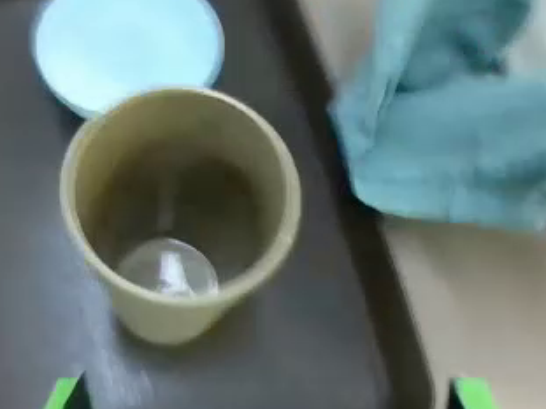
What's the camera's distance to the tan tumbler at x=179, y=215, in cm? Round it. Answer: 36cm.
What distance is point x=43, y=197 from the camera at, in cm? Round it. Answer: 38cm.
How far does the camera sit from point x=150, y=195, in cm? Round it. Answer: 33cm.
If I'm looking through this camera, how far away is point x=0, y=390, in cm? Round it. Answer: 33cm.
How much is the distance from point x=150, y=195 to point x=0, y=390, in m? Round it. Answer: 0.15m.
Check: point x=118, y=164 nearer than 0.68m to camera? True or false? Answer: True.
